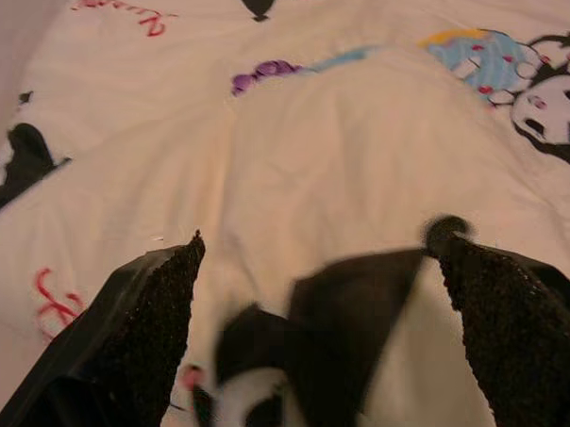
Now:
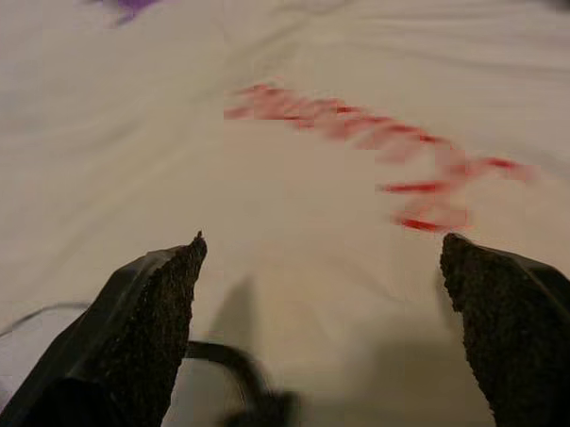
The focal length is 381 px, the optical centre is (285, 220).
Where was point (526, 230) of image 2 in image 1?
out of view
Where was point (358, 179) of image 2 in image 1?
hidden
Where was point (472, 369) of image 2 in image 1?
on the gripper
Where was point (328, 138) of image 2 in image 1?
hidden
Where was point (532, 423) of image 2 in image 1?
on the gripper
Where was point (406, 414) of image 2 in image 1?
out of view
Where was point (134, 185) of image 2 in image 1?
hidden
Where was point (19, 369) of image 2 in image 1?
out of view
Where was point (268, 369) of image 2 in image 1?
out of view
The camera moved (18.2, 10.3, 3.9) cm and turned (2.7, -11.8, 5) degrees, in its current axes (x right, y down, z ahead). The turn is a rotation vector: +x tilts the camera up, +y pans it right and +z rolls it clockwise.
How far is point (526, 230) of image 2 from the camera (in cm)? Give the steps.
Same point in image 1: out of view, so can't triangulate
Estimated depth ≈ 12.1 cm
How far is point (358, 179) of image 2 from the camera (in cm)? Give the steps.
Same point in image 1: hidden, so can't triangulate
Estimated depth ≈ 15.2 cm
